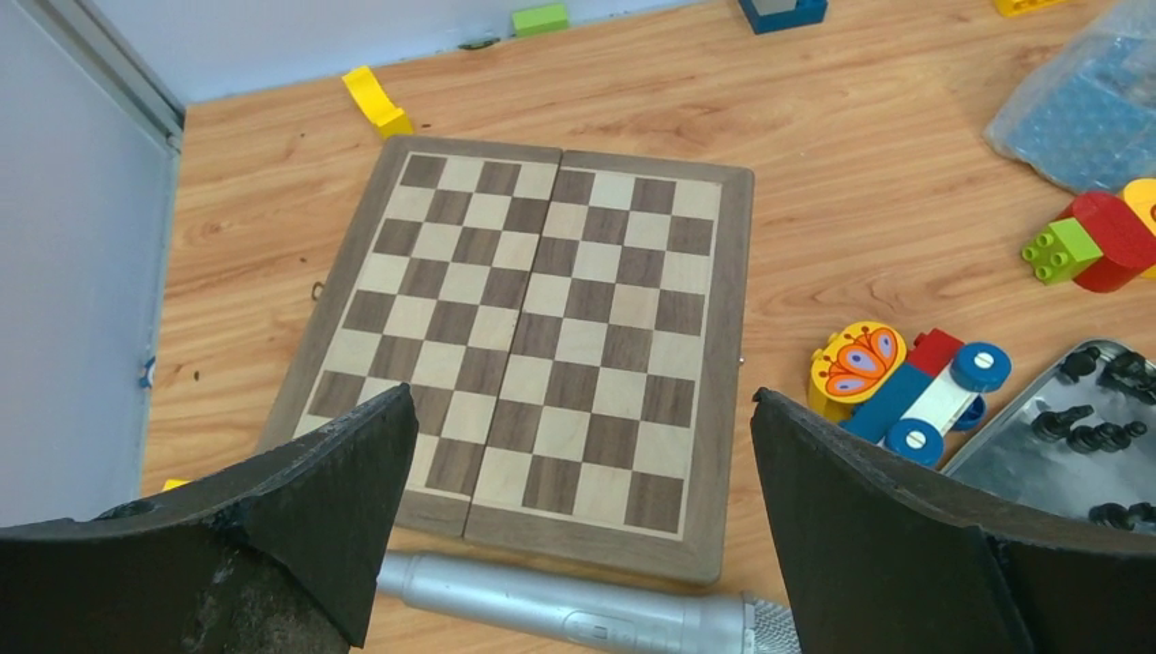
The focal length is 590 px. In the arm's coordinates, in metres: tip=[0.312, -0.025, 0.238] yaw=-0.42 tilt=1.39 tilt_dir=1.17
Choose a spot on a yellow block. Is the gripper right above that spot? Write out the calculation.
Yellow block: at (383, 112)
Going straight down, the gripper lands at: (618, 537)
Error right in the picture ≈ -0.192 m
Error up in the picture ≈ 0.341 m
Picture right, in the arm's axes = (cos(yaw), sin(yaw)) = (cos(-0.42), sin(-0.42)) = (0.913, -0.408)
Picture up, in the arm's axes = (-sin(yaw), cos(yaw)) = (0.408, 0.913)
Move = error right · picture right + error up · picture up = -0.192 · (0.913, -0.408) + 0.341 · (0.408, 0.913) = (-0.036, 0.390) m
Target = tip + move = (0.312, -0.025) + (-0.036, 0.390) = (0.276, 0.365) m
Length of the move = √((-0.036)² + 0.390²) = 0.392 m
Lined up (within 0.02 m)? 0.392 ≥ 0.02, so no
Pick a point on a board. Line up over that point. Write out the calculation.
Board: at (536, 285)
Going straight down, the gripper lands at: (618, 537)
Error right in the picture ≈ -0.053 m
Error up in the picture ≈ 0.163 m
Picture right, in the arm's axes = (cos(yaw), sin(yaw)) = (cos(-0.42), sin(-0.42)) = (0.913, -0.408)
Picture up, in the arm's axes = (-sin(yaw), cos(yaw)) = (0.408, 0.913)
Move = error right · picture right + error up · picture up = -0.053 · (0.913, -0.408) + 0.163 · (0.408, 0.913) = (0.018, 0.170) m
Target = tip + move = (0.312, -0.025) + (0.018, 0.170) = (0.330, 0.145) m
Length of the move = √(0.018² + 0.170²) = 0.171 m
Lined up to begin with (within 0.02 m)? 0.171 ≥ 0.02, so no
